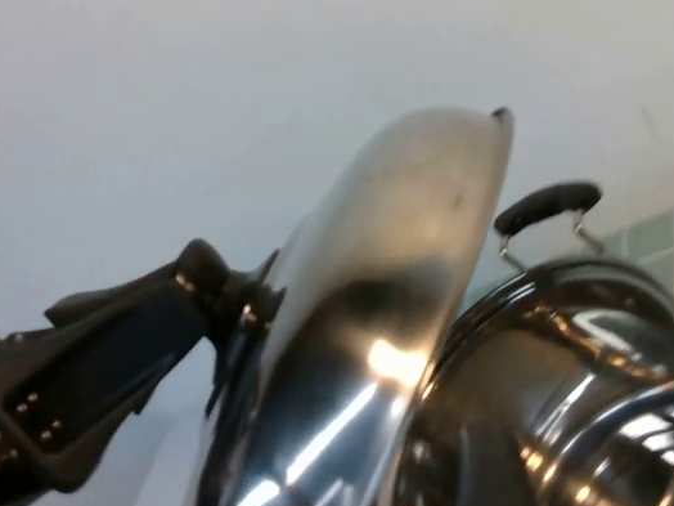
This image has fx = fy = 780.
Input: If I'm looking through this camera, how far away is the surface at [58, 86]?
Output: 71.9 cm, roughly.
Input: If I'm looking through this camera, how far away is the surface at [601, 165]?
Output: 63.1 cm, roughly.
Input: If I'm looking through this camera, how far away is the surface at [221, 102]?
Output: 68.6 cm, roughly.
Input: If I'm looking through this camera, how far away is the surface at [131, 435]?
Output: 124.1 cm, roughly.
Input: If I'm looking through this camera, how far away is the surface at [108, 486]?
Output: 121.4 cm, roughly.
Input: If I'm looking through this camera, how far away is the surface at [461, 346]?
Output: 53.4 cm, roughly.
